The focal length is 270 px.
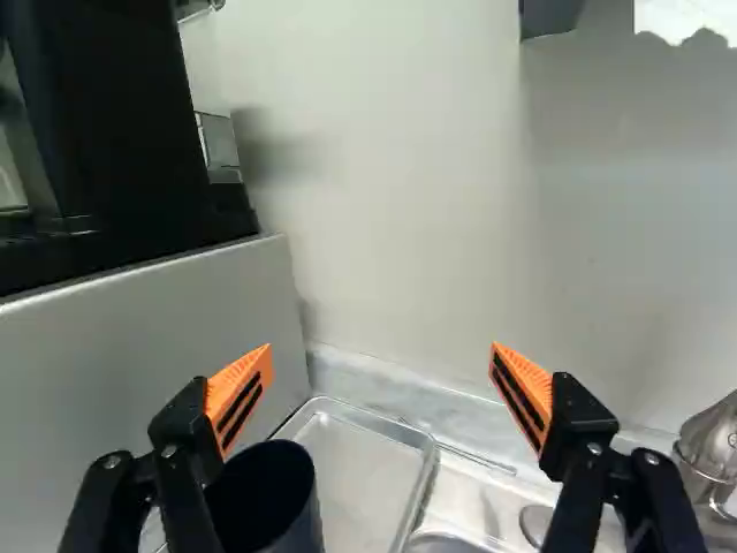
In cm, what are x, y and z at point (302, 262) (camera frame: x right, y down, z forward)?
(-13.7, -4.6, 49.2)

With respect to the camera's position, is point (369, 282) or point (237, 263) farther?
point (369, 282)

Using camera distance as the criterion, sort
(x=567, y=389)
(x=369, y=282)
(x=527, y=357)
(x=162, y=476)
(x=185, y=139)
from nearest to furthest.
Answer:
1. (x=162, y=476)
2. (x=567, y=389)
3. (x=185, y=139)
4. (x=527, y=357)
5. (x=369, y=282)

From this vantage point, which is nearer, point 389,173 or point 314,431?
point 389,173

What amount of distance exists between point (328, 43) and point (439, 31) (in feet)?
0.48

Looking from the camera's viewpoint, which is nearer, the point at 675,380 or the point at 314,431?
the point at 675,380

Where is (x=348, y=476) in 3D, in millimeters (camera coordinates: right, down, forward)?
(-44, 271, 397)

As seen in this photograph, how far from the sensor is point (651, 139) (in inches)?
10.13

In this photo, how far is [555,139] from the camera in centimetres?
28.9

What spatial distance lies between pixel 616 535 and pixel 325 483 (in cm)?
35.7

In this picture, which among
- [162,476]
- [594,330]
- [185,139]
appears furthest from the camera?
[594,330]

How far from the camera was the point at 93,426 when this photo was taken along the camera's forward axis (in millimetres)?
226

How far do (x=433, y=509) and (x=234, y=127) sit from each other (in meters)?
0.65

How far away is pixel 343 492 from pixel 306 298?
30.6 cm

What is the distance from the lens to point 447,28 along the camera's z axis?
299 millimetres

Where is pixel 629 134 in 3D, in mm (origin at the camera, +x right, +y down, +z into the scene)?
(244, -150, 263)

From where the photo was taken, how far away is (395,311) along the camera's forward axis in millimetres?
442

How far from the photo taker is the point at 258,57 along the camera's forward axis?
1.323 ft

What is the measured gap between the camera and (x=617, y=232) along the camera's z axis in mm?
290

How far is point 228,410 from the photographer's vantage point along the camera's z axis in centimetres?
12.9

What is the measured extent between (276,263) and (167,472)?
0.32m

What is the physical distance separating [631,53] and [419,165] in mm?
221

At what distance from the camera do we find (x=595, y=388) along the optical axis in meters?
0.35
